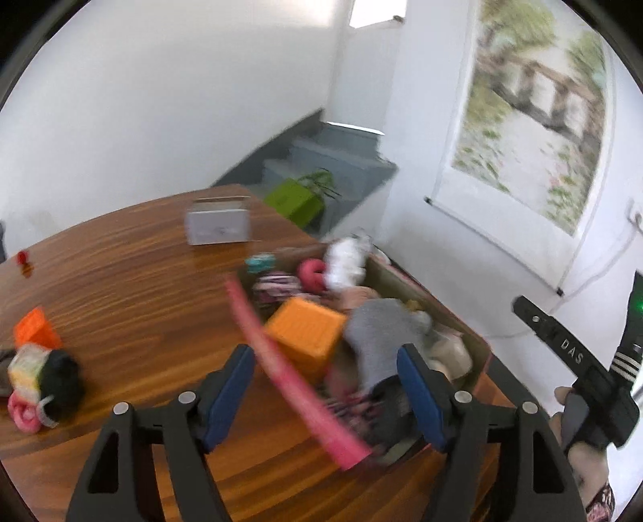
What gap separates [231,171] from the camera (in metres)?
1.64

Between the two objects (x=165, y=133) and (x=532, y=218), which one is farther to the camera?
(x=165, y=133)

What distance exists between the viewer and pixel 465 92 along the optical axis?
729mm

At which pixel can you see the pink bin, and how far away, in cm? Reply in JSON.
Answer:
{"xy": [289, 381], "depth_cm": 17.3}

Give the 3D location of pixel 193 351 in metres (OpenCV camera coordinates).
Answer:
(-0.140, 0.073, 0.228)

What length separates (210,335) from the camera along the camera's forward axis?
25.0 cm

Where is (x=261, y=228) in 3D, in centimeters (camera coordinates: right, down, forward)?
(-12.3, -10.6, 46.4)

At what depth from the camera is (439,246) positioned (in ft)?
3.76

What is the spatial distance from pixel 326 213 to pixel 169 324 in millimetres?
1063

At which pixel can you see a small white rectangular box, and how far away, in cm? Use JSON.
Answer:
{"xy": [217, 225], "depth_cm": 37.8}

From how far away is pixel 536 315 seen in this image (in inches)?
6.07

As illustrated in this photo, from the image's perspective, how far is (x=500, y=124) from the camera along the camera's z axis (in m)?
0.67

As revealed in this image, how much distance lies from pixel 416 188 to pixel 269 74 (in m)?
1.34

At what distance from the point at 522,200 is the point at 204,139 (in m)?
1.88

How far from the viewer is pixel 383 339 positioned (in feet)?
0.55

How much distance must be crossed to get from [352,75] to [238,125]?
917 mm

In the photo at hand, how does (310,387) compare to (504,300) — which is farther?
(504,300)

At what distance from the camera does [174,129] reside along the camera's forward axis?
119.8 cm

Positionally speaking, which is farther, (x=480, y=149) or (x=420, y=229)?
(x=420, y=229)
